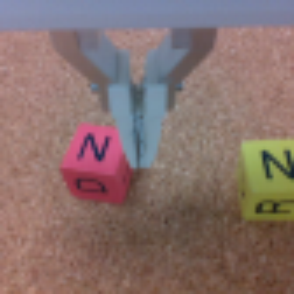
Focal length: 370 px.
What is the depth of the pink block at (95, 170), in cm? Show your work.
Real span ≈ 4.6 cm
Endpoints: (91, 199), (103, 126)
Span in pixels = sqrt((103 - 91)^2 + (199 - 126)^2) = 74 px
Distance from the camera = focal length * real span / span in pixels = 370 * 4.6 / 74 = 23.0 cm
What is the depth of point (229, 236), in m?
0.219
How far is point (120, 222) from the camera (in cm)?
23.0
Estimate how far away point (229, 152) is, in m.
0.257
